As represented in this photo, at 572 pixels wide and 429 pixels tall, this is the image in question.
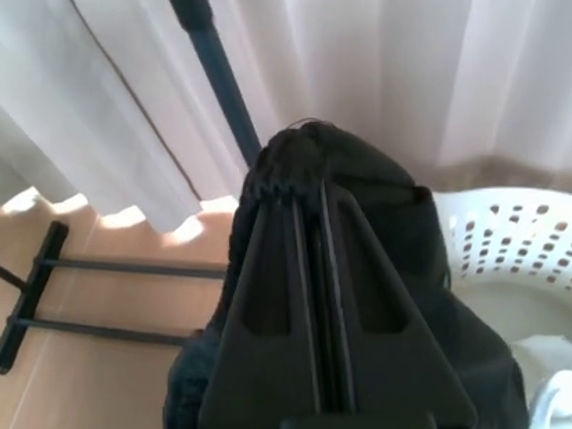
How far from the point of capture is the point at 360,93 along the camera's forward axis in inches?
30.80

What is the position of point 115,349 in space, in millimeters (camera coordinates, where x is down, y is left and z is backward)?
(311, 392, -1037)

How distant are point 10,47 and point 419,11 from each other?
597 mm

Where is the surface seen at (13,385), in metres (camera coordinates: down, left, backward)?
(0.402, 0.641, -1.045)

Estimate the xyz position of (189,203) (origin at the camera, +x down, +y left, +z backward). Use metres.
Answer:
(-0.028, 0.235, -1.106)

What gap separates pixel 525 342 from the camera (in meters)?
0.766

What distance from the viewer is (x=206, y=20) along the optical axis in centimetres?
35.8

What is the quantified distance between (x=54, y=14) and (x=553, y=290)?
0.972 metres

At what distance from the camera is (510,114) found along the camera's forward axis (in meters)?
0.754

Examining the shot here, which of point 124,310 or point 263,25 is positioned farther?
point 124,310

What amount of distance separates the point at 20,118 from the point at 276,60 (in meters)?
0.562

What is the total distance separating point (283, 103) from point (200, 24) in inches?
18.04

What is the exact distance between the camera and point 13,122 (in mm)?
998

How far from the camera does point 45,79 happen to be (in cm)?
72.0

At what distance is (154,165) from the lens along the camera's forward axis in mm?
967

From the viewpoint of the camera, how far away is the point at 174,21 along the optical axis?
0.653 metres

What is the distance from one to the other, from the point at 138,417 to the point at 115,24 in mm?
770

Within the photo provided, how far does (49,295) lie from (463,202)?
1.018m

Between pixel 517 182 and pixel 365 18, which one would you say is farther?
pixel 517 182

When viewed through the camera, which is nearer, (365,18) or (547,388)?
(547,388)

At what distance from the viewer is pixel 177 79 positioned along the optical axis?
0.786 m

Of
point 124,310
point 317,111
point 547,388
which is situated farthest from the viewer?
point 124,310

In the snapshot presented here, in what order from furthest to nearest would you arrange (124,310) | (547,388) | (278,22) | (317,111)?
(124,310) → (317,111) → (278,22) → (547,388)
